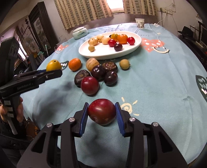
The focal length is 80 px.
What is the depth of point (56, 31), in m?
1.227
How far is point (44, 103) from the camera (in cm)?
19.0
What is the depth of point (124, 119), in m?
0.078
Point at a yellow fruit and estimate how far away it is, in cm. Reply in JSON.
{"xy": [53, 65], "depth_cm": 14.6}
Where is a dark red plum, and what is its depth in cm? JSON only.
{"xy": [101, 113], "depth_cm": 9.9}
